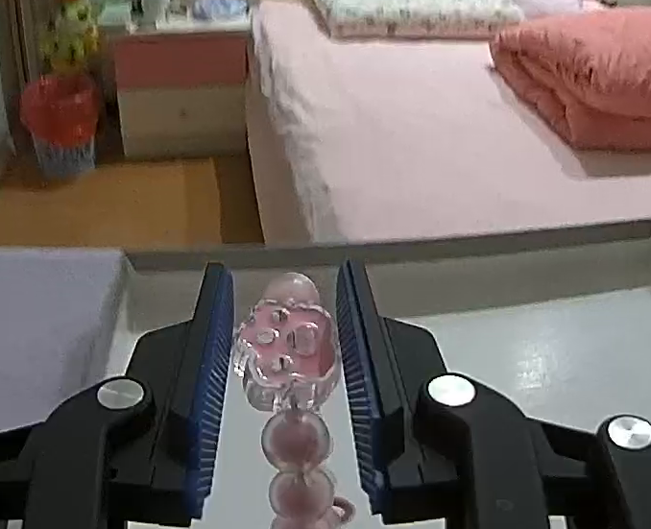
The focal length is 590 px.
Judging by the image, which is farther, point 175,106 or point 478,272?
point 175,106

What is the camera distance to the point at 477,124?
1.234 m

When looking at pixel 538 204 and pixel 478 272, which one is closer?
pixel 478 272

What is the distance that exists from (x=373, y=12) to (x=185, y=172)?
0.787 metres

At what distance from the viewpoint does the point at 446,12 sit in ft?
5.426

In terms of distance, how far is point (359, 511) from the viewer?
220mm

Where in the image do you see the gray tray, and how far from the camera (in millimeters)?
(602, 350), 290 millimeters

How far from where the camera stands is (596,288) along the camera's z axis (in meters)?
0.331

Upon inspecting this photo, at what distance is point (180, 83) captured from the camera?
5.859ft

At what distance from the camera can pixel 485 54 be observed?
5.277ft

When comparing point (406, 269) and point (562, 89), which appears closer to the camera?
point (406, 269)

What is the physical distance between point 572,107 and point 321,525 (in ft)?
4.056

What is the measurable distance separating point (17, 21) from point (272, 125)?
118.5 centimetres

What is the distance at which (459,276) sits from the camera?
1.066 feet

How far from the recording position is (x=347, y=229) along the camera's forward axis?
923 mm

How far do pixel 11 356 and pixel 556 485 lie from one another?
0.879ft

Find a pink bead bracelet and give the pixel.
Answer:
(296,454)

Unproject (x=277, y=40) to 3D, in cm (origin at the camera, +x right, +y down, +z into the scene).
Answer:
(-13.8, -64.2, 161.9)

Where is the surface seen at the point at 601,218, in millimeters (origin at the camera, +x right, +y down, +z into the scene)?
(485, -61, 963)
